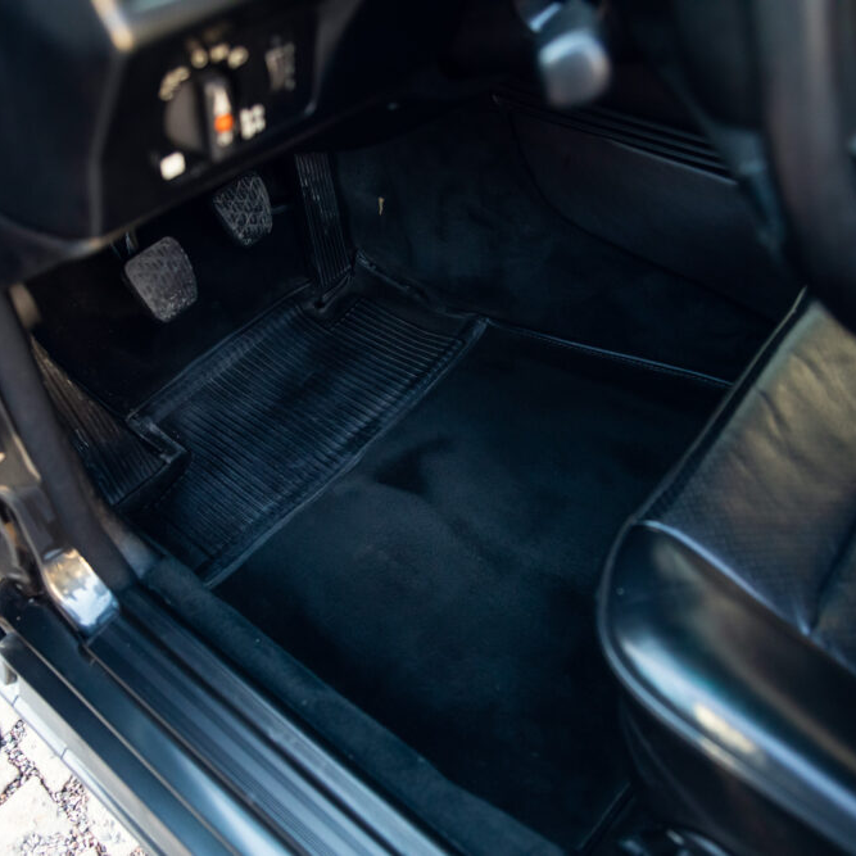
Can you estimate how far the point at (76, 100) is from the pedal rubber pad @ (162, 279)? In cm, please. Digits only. 46.2
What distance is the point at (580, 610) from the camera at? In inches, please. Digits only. 39.3
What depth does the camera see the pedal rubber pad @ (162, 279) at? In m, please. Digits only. 1.113
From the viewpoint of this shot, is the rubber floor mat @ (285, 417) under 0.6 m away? nope
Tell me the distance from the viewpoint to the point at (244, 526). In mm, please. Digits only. 1071
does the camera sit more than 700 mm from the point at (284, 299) yep
